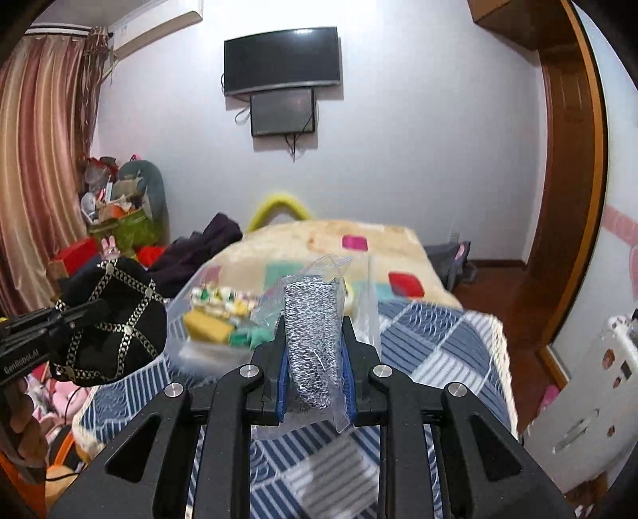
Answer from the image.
Let me know the depth of the point at x=175, y=251.
=> About 936mm.
Is distance camera to the point at x=490, y=236 smaller than 900mm? True or false?
=> False.
camera to the point at x=184, y=372 longer than camera to the point at x=199, y=190? True or false?
=> False.
Need depth of the point at x=210, y=379 from the camera.
=> About 261mm.
Distance of the point at x=304, y=70 from the lens?
=> About 1133mm.
Let me check the distance from the point at x=175, y=251 to the point at x=505, y=150.
=> About 2209mm.
